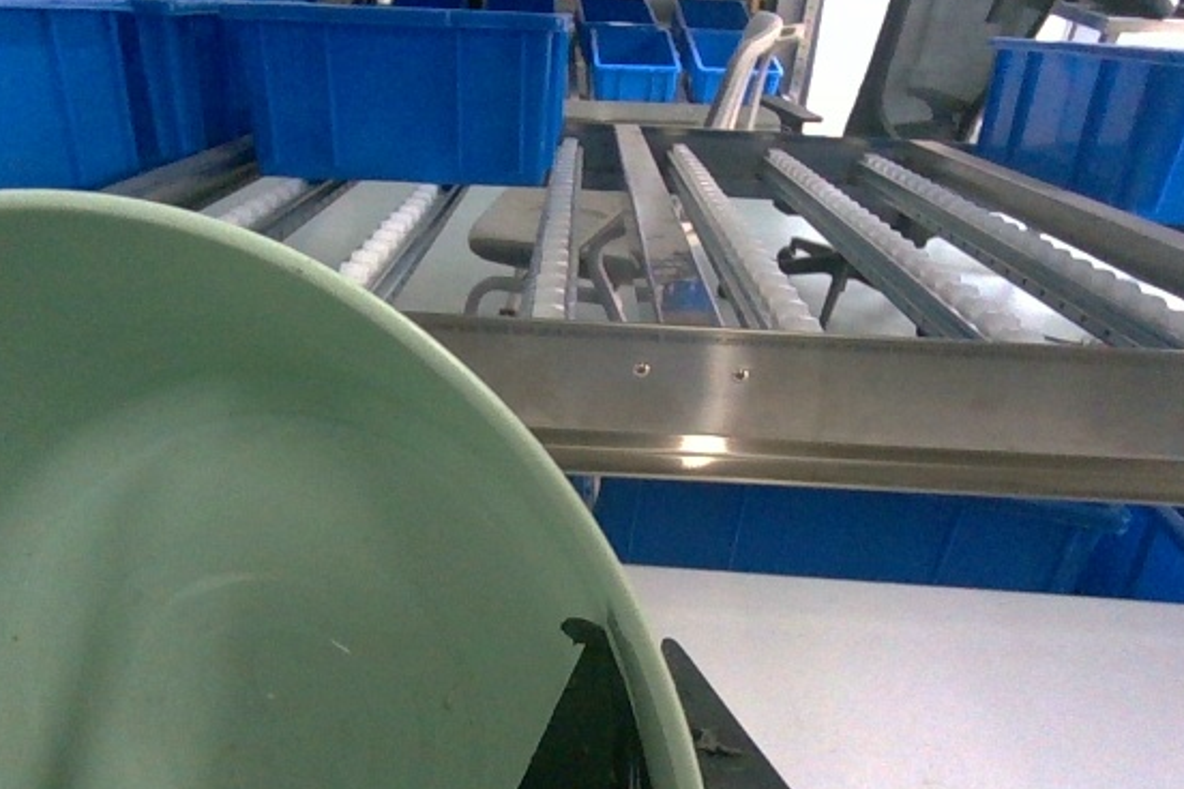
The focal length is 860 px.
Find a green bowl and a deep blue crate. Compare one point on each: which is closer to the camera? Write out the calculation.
Green bowl: pixel (222, 573), depth ≈ 11.5 cm
Deep blue crate: pixel (498, 84), depth ≈ 90.8 cm
Compare the depths: 11.5 < 90.8
Closer: green bowl
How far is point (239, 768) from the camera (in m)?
0.116
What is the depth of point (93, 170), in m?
0.764
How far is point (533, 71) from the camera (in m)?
0.900
